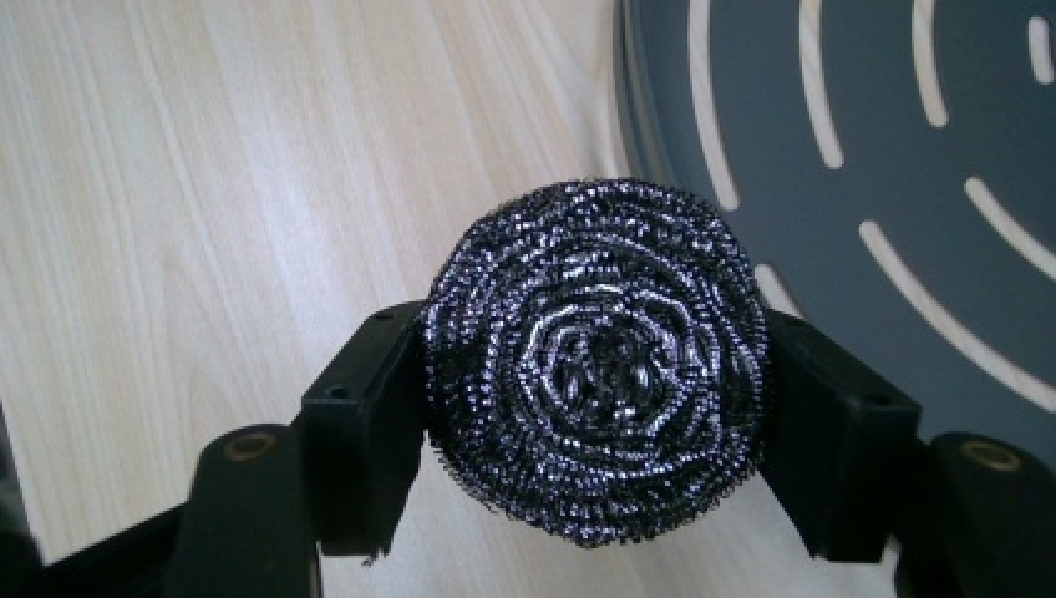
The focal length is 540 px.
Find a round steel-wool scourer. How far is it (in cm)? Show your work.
Pixel: (596, 342)
Edge pixels: (586, 182), (606, 542)
Size in pixels = √((606 - 586)² + (542 - 182)²) = 361 px
True size ≈ 4.7 cm
Depth = focal length · true size / size in pixels = 540 · 4.7 / 361 = 7.0 cm
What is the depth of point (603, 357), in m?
0.067
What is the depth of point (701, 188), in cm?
18.9
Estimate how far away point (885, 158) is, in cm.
19.0
